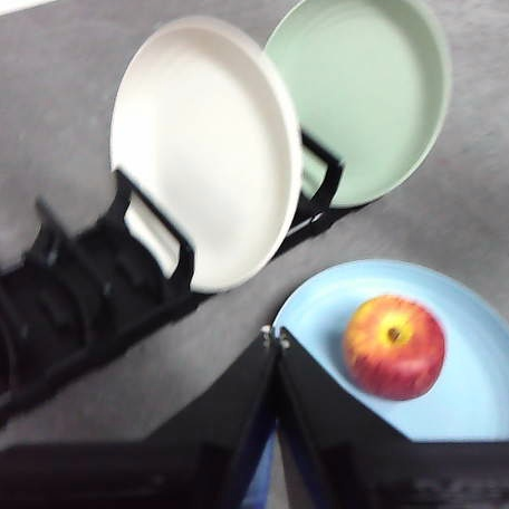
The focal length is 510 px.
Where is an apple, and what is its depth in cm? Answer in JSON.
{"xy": [392, 347], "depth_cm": 34.5}
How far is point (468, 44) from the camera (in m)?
0.75
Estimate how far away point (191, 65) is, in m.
0.40
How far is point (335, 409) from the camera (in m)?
0.09
